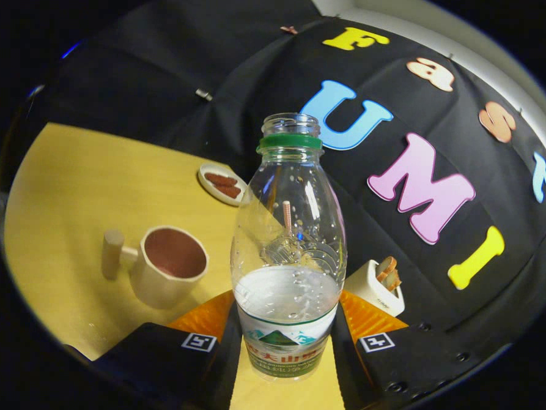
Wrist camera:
depth reading for the surface at (359, 320): 3 inches
deeper object, the surface at (323, 256) vs the surface at (136, 107): the surface at (136, 107)
camera-to-surface at (268, 168) distance: 4 inches
depth reading for the surface at (282, 164): 4 inches
the surface at (257, 242) depth estimate: 4 inches
